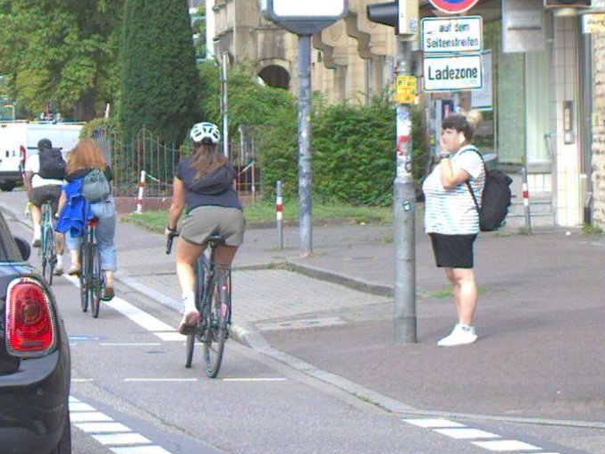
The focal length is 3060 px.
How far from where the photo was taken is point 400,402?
18.4m

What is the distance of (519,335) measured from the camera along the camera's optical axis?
74.6ft

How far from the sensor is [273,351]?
23.6 meters

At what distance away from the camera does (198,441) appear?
51.1 ft

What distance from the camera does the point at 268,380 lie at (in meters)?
20.4

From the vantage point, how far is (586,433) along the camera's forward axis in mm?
16274

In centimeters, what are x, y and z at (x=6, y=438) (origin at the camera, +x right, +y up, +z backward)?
(-113, -81, -1171)

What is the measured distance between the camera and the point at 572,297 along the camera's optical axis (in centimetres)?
2698

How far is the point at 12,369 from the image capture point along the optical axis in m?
11.8

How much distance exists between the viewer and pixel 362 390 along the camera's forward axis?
19.4m
